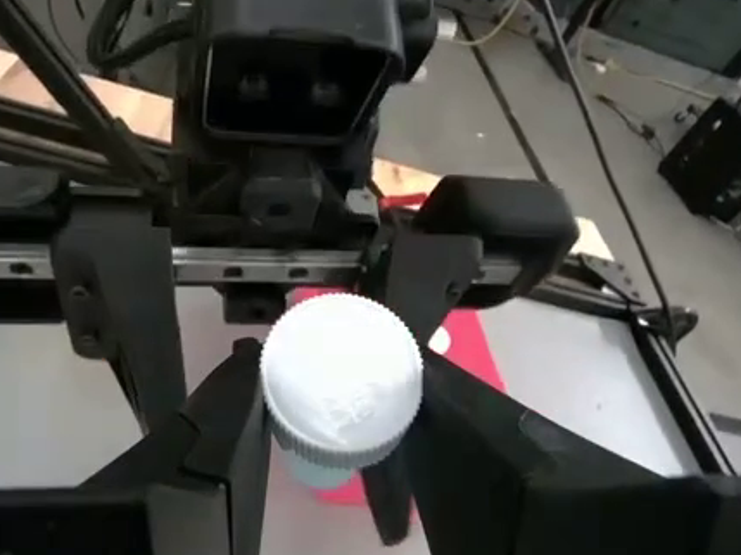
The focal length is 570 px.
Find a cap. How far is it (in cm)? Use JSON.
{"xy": [339, 355], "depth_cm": 9.2}
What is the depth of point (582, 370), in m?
0.497
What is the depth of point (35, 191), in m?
0.150
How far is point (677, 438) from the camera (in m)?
0.471
